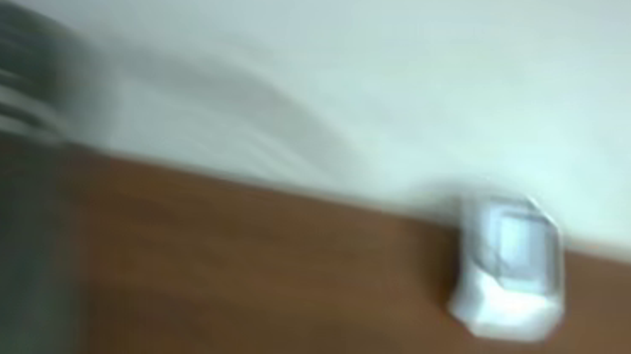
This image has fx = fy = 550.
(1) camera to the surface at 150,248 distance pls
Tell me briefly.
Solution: 515 mm or so.
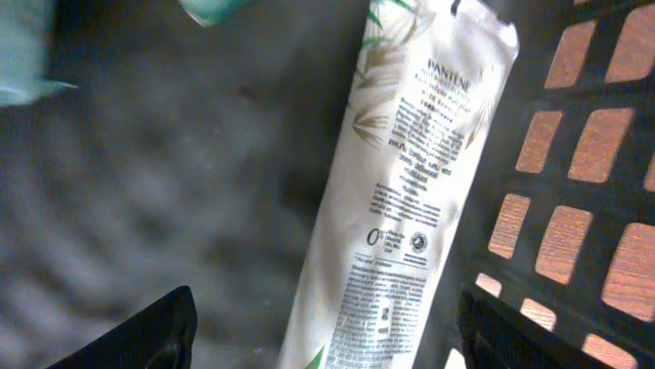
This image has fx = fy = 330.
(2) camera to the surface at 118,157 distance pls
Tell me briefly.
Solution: 122 mm or so.
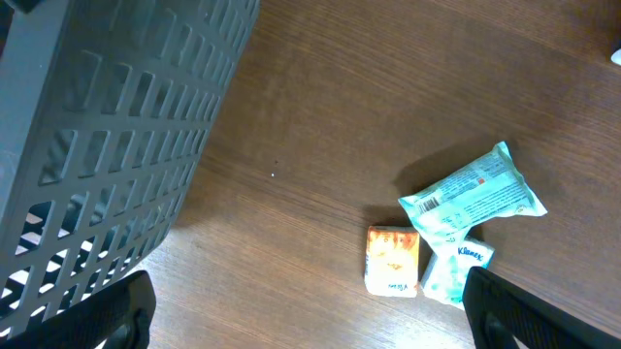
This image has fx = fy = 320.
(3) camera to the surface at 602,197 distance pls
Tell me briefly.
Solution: 341 mm or so.
